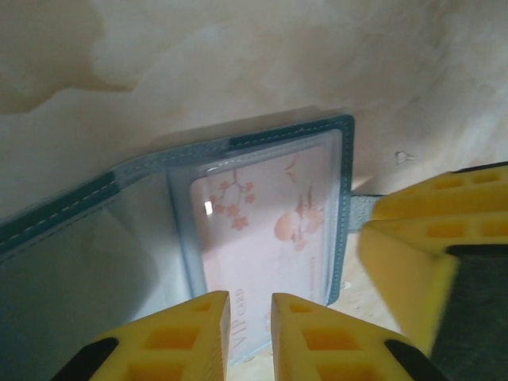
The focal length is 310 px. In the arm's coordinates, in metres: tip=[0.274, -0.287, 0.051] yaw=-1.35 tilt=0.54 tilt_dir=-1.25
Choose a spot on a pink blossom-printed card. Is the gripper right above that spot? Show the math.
Pink blossom-printed card: pixel (269, 213)
Where the gripper would land: (217, 266)
Error right in the picture ≈ 0.021 m
Error up in the picture ≈ 0.016 m
Picture right, in the arm's axes = (cos(yaw), sin(yaw)) = (cos(-1.35), sin(-1.35)) = (0.219, -0.976)
Picture up, in the arm's axes = (-sin(yaw), cos(yaw)) = (0.976, 0.219)
Move = error right × picture right + error up × picture up = 0.021 × (0.219, -0.976) + 0.016 × (0.976, 0.219) = (0.020, -0.017) m
Target = tip + move = (0.274, -0.287) + (0.020, -0.017) = (0.294, -0.304) m
Distance to move = √(0.020² + (-0.017)²) = 0.026 m
Lined up (within 0.02 m)? 0.026 ≥ 0.02, so no
